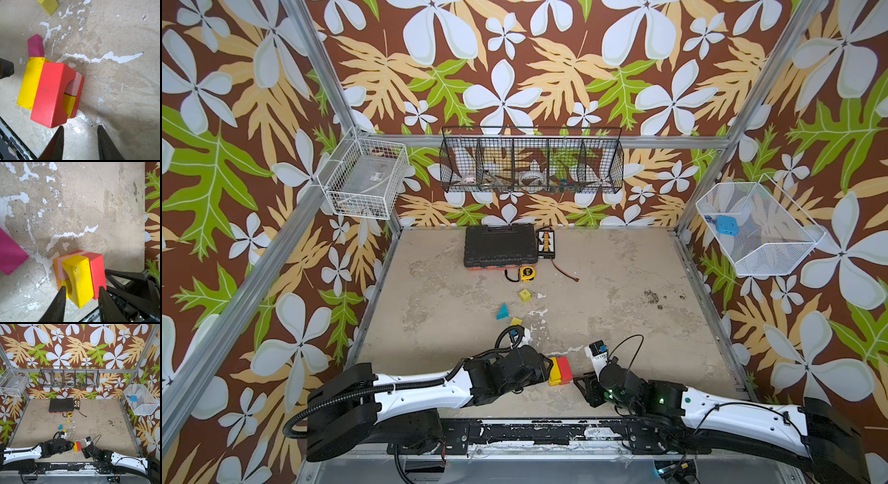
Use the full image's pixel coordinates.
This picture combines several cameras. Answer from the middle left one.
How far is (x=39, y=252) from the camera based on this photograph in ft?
0.458

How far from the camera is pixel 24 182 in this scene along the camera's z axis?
125 millimetres

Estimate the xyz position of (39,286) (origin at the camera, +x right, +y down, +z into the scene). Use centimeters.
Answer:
(-6.2, 6.5, 14.1)

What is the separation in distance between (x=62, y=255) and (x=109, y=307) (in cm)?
11.5

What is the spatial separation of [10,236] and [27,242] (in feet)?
0.068

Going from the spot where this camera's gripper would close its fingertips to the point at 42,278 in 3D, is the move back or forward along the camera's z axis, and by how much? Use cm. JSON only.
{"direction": "forward", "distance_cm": 4.9}

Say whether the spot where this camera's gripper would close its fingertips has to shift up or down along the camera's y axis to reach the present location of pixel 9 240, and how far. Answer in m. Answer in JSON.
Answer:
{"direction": "up", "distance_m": 0.051}

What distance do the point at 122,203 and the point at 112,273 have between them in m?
0.242

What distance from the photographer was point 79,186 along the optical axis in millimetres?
187

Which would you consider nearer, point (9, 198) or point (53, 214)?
point (9, 198)

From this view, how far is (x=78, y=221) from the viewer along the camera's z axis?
0.616ft

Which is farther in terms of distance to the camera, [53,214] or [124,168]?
[124,168]

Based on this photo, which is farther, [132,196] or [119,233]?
[132,196]

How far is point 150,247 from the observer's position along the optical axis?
53.8cm

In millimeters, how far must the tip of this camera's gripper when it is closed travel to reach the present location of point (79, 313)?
137

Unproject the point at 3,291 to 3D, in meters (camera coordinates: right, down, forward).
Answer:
(-0.094, 0.057, 0.114)

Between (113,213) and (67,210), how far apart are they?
0.171 m

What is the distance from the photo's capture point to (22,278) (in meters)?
0.127

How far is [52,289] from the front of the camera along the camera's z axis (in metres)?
0.155

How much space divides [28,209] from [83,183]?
12.8cm

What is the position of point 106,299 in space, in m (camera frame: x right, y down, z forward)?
(0.022, 0.044, 0.074)

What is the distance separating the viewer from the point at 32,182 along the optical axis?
0.131 meters

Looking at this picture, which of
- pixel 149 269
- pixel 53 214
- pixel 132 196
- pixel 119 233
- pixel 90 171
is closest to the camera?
pixel 53 214

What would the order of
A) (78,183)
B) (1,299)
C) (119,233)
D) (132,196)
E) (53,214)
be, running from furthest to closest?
(132,196) > (119,233) > (78,183) > (53,214) > (1,299)

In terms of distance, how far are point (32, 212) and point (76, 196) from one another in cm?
9.1

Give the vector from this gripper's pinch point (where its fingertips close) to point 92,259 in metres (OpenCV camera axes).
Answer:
(0.016, -0.026, 0.034)

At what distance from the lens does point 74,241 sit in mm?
182
